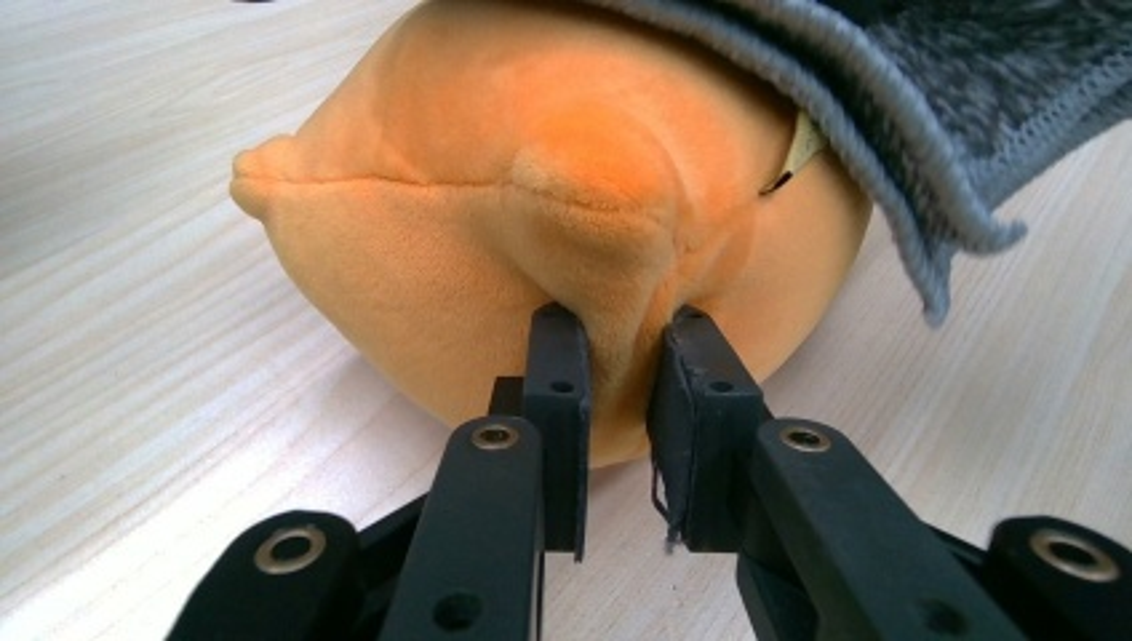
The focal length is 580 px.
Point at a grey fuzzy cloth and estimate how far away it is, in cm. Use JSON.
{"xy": [954, 89], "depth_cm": 10.9}
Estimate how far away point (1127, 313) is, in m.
0.201
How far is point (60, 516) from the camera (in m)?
0.141
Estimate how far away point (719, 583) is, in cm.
14.1
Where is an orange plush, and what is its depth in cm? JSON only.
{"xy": [535, 156], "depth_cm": 8.0}
